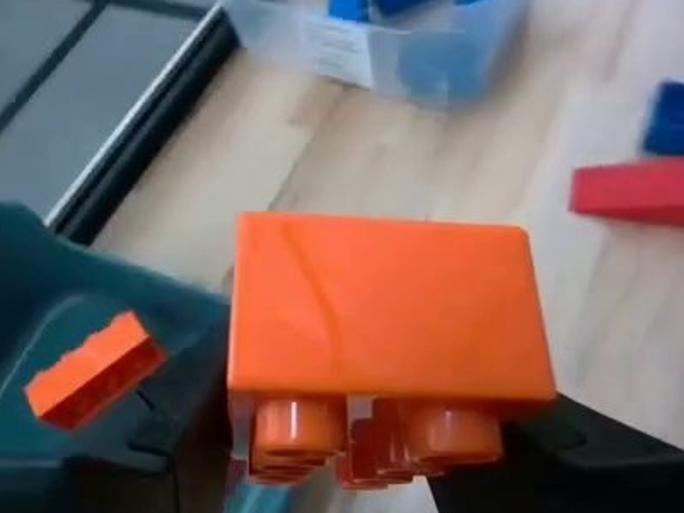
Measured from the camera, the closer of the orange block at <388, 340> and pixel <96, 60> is the orange block at <388, 340>.
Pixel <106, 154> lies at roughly 13.6 inches from the camera.
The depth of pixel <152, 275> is 10.0 inches.
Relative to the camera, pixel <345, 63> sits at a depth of 13.8 inches.
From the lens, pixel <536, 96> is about 13.8 inches away.
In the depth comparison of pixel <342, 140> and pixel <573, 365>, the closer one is pixel <573, 365>.
